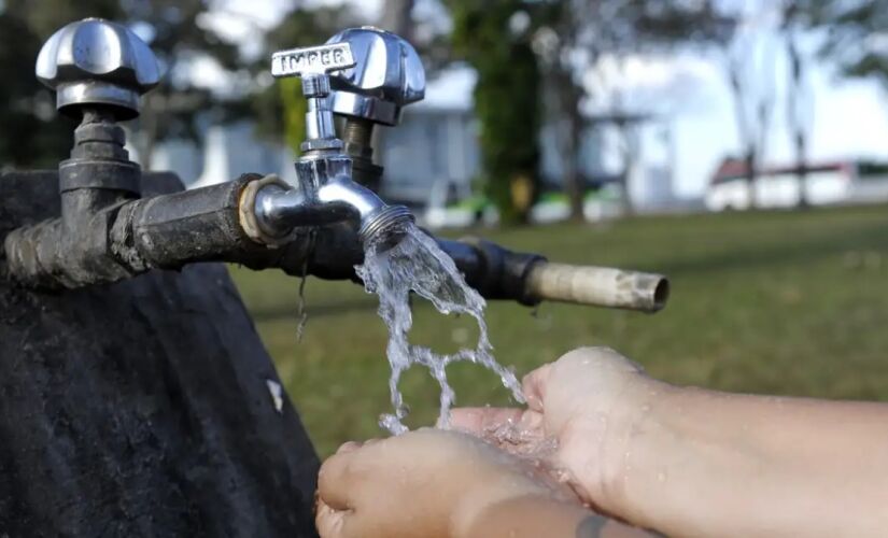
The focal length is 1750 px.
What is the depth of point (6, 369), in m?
0.875
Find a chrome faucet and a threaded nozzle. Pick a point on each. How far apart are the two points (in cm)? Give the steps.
Chrome faucet: at (323, 161), depth ≈ 78.5 cm
Threaded nozzle: at (385, 227), depth ≈ 76.4 cm
Offset in the image plane ≈ 4.2 cm
Depth offset = 78.5 - 76.4 = 2.1 cm
Straight-line distance = sqrt(offset in the image plane^2 + depth offset^2) = sqrt(4.2^2 + 2.1^2) = 4.7 cm
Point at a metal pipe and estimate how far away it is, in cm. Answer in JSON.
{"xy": [597, 286], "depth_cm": 99.3}
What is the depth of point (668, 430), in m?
0.787
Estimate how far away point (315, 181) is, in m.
0.783
